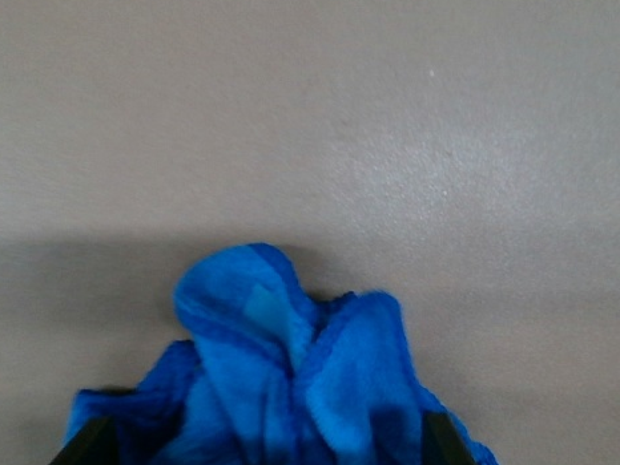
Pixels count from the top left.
What 3D move, in the hand's own frame, puts the fingertips on the wad at (276,368) in centimetres?
0.3 centimeters right, 2.6 centimeters up, 2.0 centimeters back

